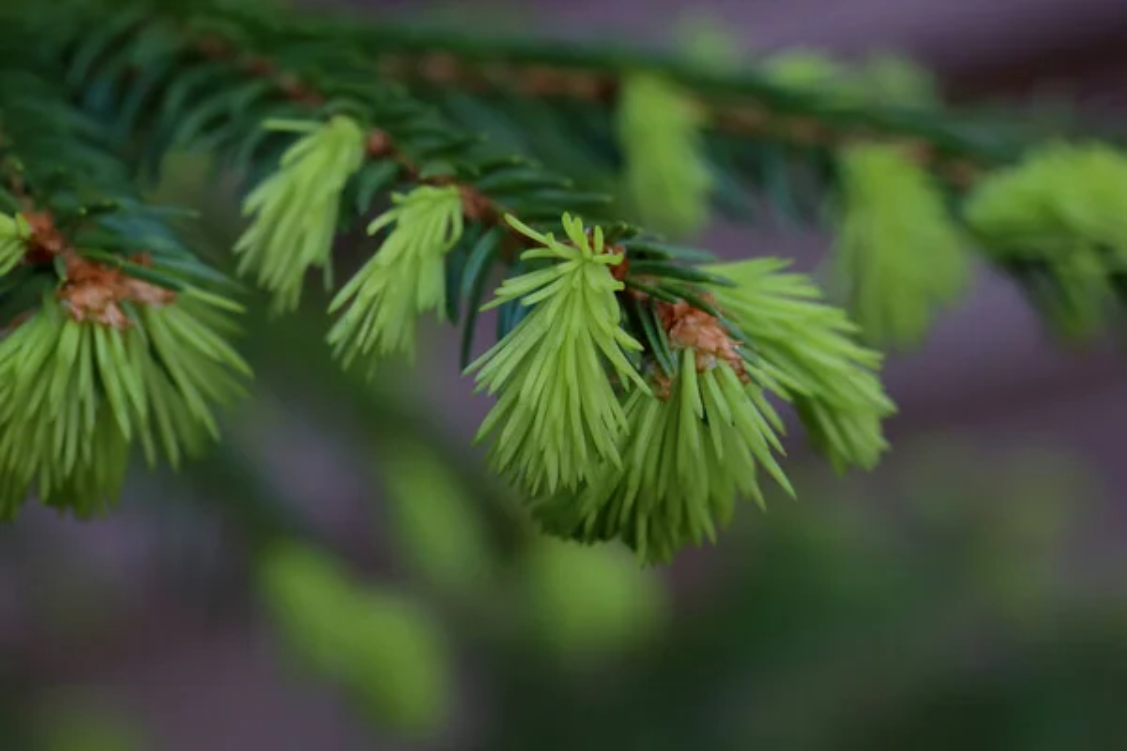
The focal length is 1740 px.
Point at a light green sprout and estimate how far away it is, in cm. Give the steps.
Position in the image: (558, 365)
Edges: (543, 490), (575, 218)
Size in pixels = √((575 - 543)² + (490 - 218)²) = 274 px
Real size ≈ 3.4 cm
Distance from the camera = focal length · real size / size in pixels = 1740 · 3.4 / 274 = 21.6 cm
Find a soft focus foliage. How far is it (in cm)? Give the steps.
Position in the image: (299, 207)
Edges: (275, 308), (337, 117)
Size in pixels = √((337 - 275)² + (308 - 117)²) = 201 px
Real size ≈ 2.8 cm
Distance from the camera = focal length · real size / size in pixels = 1740 · 2.8 / 201 = 24.2 cm
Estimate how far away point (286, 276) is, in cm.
24.2
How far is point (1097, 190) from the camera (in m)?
0.290
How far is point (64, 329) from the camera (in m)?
0.223
